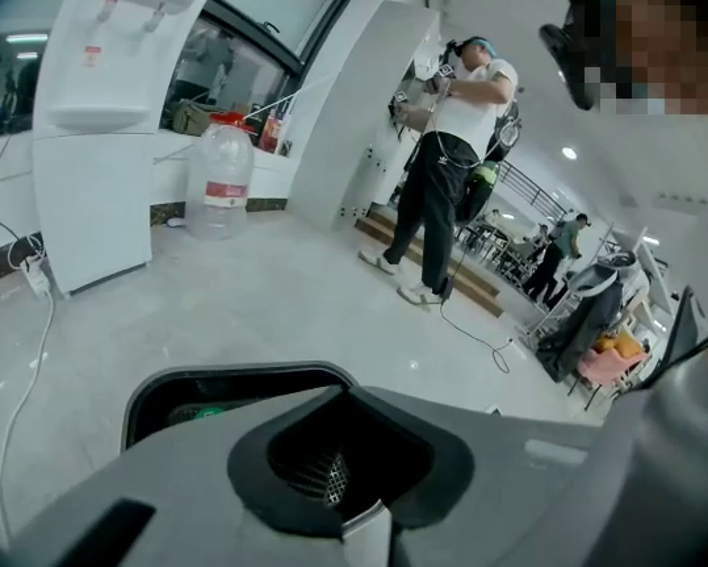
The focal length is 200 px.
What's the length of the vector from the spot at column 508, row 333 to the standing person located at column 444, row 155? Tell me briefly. ~66.1 inches
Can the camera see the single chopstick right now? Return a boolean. False
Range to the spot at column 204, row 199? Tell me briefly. I'd estimate 25.2 inches.
